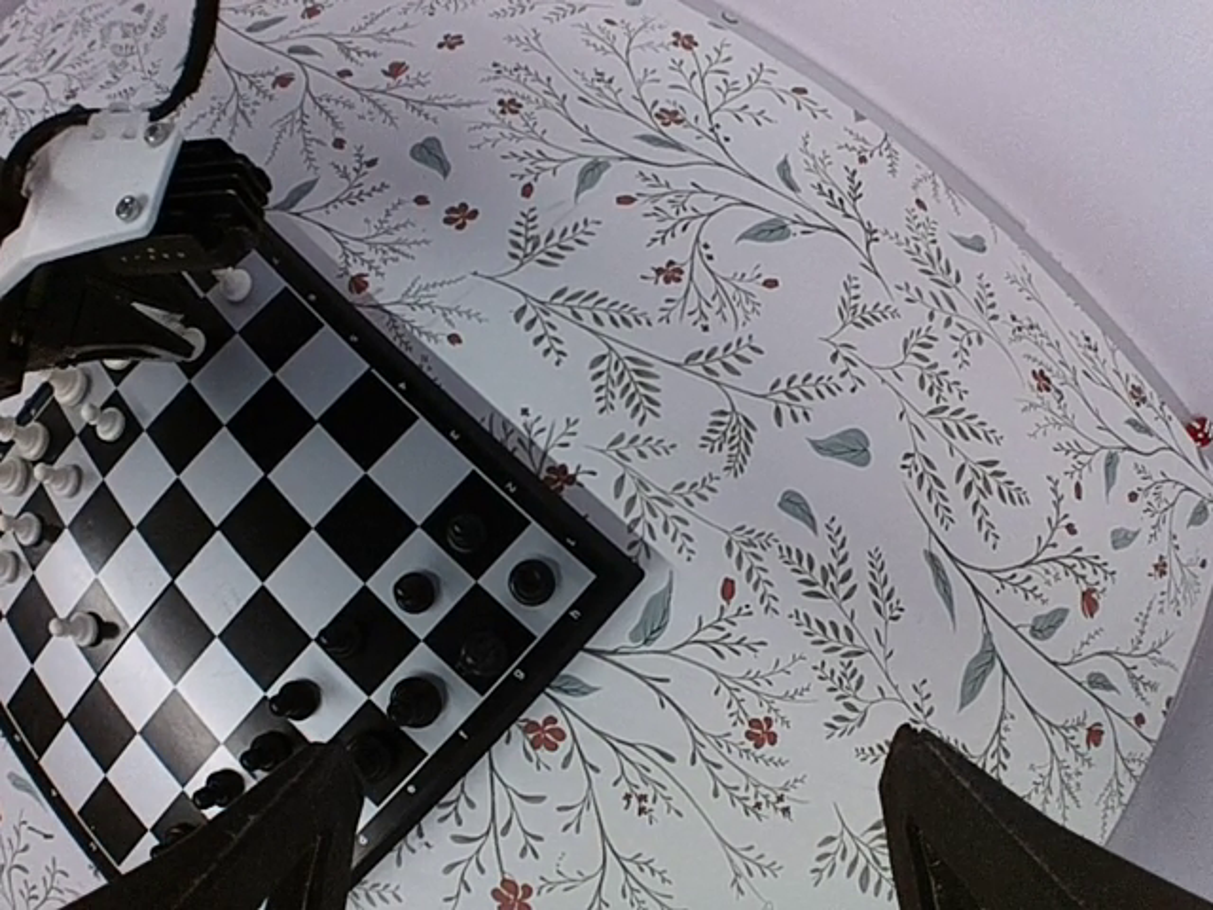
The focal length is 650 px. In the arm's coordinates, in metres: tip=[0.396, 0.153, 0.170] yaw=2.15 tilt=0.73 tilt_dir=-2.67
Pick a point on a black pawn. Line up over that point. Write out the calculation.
Black pawn: at (296, 700)
Spot straight below the gripper: (579, 692)
Gap right in the image ≈ -0.110 m
Gap up in the image ≈ -0.005 m
Image right, in the arm's axes = (cos(yaw), sin(yaw)) = (cos(2.15), sin(2.15)) = (-0.547, 0.837)
Image up, in the arm's axes = (-sin(yaw), cos(yaw)) = (-0.837, -0.547)
Move = gap right × image right + gap up × image up = -0.110 × (-0.547, 0.837) + (-0.005) × (-0.837, -0.547) = (0.064, -0.089) m
Goal = tip + move = (0.396, 0.153) + (0.064, -0.089) = (0.460, 0.064) m
Distance to move = √(0.064² + (-0.089)²) = 0.110 m
Lined up already (within 0.02 m)? 0.110 ≥ 0.02, so no
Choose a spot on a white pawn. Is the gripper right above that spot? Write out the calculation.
White pawn: at (65, 478)
Spot straight below the gripper: (579, 692)
Gap right in the image ≈ -0.239 m
Gap up in the image ≈ 0.080 m
Image right, in the arm's axes = (cos(yaw), sin(yaw)) = (cos(2.15), sin(2.15)) = (-0.547, 0.837)
Image up, in the arm's axes = (-sin(yaw), cos(yaw)) = (-0.837, -0.547)
Move = gap right × image right + gap up × image up = -0.239 × (-0.547, 0.837) + 0.080 × (-0.837, -0.547) = (0.064, -0.244) m
Goal = tip + move = (0.396, 0.153) + (0.064, -0.244) = (0.460, -0.091) m
Distance to move = √(0.064² + (-0.244)²) = 0.252 m
Lined up (within 0.02 m)? 0.252 ≥ 0.02, so no
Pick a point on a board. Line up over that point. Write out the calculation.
Board: at (292, 469)
Spot straight below the gripper: (579, 692)
Gap right in the image ≈ -0.118 m
Gap up in the image ≈ 0.088 m
Image right, in the arm's axes = (cos(yaw), sin(yaw)) = (cos(2.15), sin(2.15)) = (-0.547, 0.837)
Image up, in the arm's axes = (-sin(yaw), cos(yaw)) = (-0.837, -0.547)
Move = gap right × image right + gap up × image up = -0.118 × (-0.547, 0.837) + 0.088 × (-0.837, -0.547) = (-0.009, -0.147) m
Goal = tip + move = (0.396, 0.153) + (-0.009, -0.147) = (0.387, 0.006) m
Distance to move = √((-0.009)² + (-0.147)²) = 0.147 m
Lined up already (within 0.02 m)? 0.147 ≥ 0.02, so no
